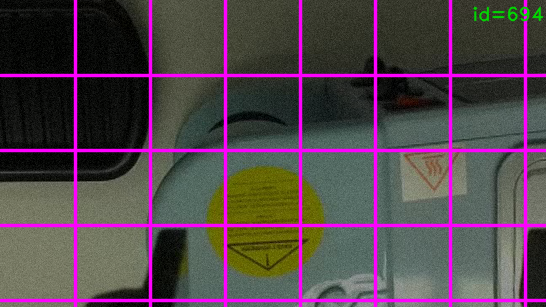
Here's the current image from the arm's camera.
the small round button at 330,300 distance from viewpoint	14.0 in
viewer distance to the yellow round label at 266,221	13.5 in
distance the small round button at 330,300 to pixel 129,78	10.6 in
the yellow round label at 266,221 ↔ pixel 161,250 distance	8.0 in
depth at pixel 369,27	20.8 in
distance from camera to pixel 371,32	20.8 in
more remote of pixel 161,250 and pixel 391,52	pixel 391,52
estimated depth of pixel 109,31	20.1 in
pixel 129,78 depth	20.5 in
